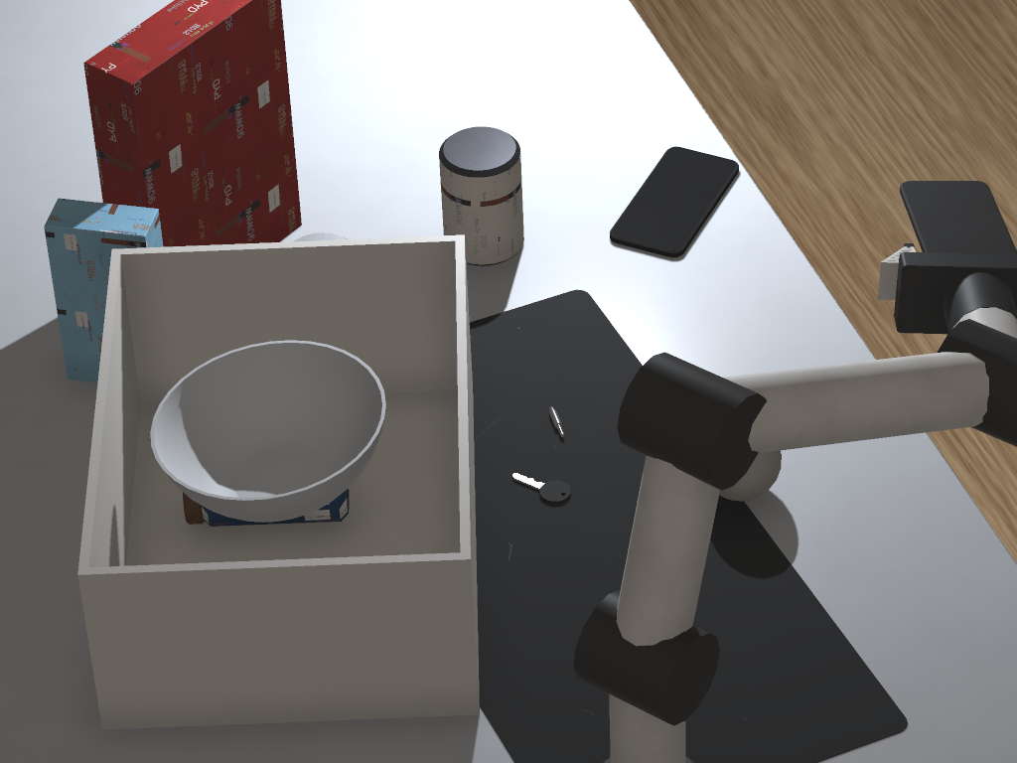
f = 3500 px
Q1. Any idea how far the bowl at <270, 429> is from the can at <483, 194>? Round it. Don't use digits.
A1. Thirty-five centimetres.

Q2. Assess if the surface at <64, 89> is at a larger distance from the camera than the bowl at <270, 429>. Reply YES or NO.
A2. YES.

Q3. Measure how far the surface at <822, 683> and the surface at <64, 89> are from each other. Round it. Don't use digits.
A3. One hundred nine centimetres.

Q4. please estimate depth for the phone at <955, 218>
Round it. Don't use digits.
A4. Two hundred eighty-two centimetres.

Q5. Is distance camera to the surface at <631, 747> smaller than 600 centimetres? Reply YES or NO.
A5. YES.

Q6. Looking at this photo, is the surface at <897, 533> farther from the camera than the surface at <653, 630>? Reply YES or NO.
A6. YES.

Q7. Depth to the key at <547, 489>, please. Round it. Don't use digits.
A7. Two hundred ninety-seven centimetres.

